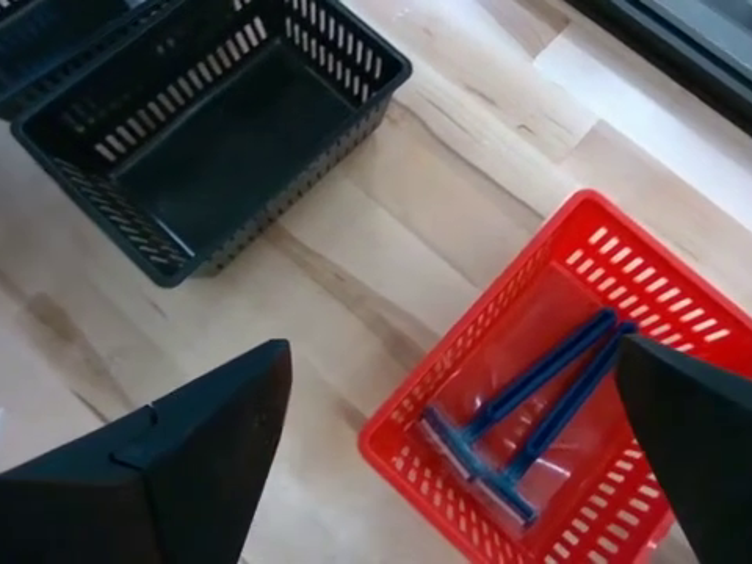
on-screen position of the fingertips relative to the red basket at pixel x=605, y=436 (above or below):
Above
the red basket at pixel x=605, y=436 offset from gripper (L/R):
8.3 cm right
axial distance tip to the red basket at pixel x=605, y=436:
11.5 cm
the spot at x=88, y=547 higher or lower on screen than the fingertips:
Lower
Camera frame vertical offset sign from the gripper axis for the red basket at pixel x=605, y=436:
Down
